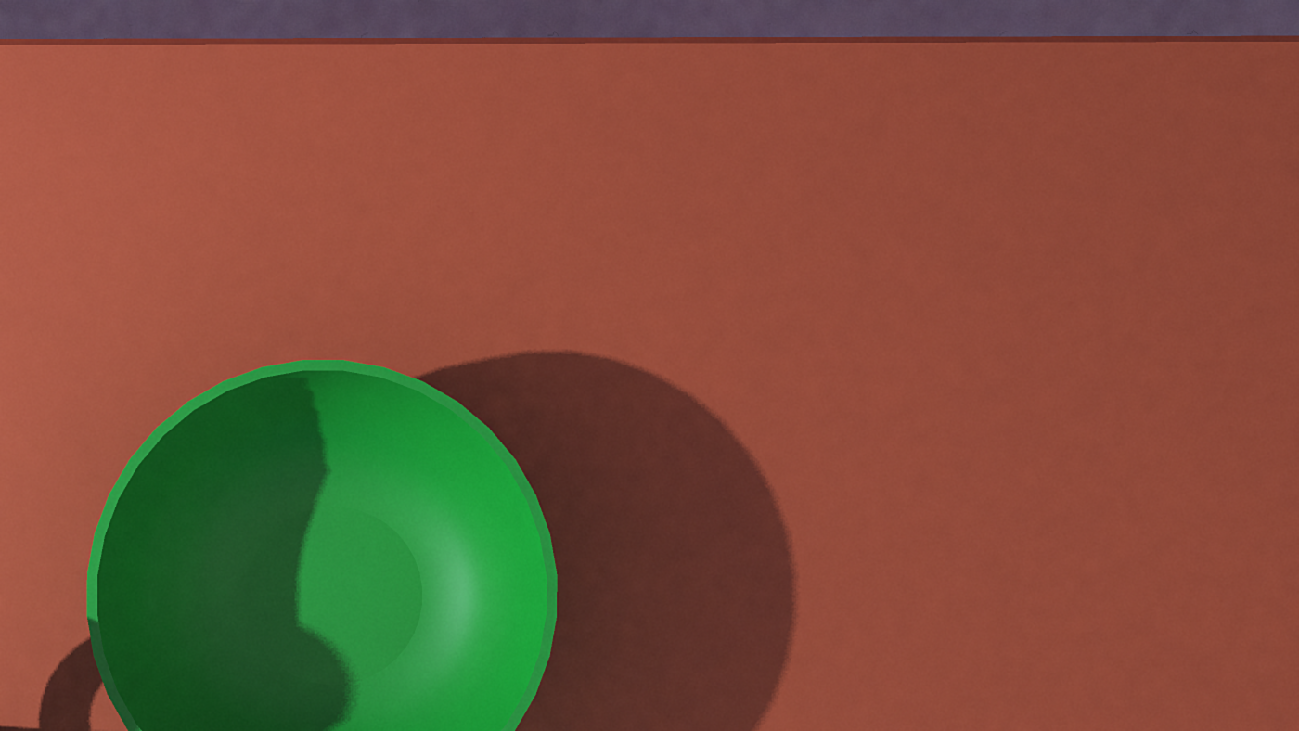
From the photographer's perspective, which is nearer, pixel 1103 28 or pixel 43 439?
pixel 43 439

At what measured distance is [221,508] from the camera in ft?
4.403

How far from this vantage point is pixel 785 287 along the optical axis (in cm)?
135.4

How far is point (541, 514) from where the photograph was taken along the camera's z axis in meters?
1.301

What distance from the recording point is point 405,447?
1.337 meters

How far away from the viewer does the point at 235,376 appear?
1353 millimetres

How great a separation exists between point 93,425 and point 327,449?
71mm

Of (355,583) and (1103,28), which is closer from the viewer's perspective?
(355,583)

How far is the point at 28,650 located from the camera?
4.426 feet

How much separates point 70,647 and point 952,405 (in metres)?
0.269

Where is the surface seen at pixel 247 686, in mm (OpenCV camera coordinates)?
(-118, 94, 1343)

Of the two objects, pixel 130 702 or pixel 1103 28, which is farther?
pixel 1103 28

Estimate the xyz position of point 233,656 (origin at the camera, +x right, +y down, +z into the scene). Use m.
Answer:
(-0.122, 0.085, 1.344)

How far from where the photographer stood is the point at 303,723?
134.1 cm

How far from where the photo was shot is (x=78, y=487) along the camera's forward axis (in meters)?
1.352

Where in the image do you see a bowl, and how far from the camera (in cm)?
(322, 562), 134.6 cm

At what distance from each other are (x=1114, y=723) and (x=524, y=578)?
0.588 ft

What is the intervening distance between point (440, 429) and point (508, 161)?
0.285 feet
